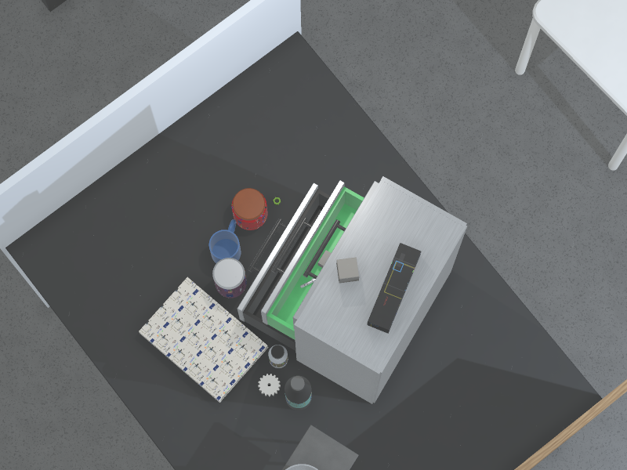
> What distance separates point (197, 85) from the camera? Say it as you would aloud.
Thirteen feet
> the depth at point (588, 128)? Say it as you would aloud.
Sixteen feet
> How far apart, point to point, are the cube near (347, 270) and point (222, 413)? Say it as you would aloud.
Two feet
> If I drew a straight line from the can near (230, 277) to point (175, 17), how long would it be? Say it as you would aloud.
Four feet
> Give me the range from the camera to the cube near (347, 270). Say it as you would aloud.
Twelve feet
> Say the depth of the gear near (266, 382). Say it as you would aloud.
Thirteen feet
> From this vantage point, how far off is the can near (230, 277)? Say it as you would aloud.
Thirteen feet
